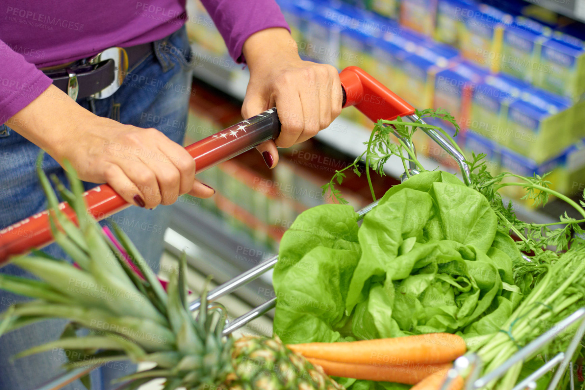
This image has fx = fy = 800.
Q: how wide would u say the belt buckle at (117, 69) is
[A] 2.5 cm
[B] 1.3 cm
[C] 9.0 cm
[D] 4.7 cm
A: D
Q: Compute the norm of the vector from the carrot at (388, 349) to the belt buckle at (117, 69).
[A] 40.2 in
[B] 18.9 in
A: B
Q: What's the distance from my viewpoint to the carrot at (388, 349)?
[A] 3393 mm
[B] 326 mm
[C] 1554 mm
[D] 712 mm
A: D
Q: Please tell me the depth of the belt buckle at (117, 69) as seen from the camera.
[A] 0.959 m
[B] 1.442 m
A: A
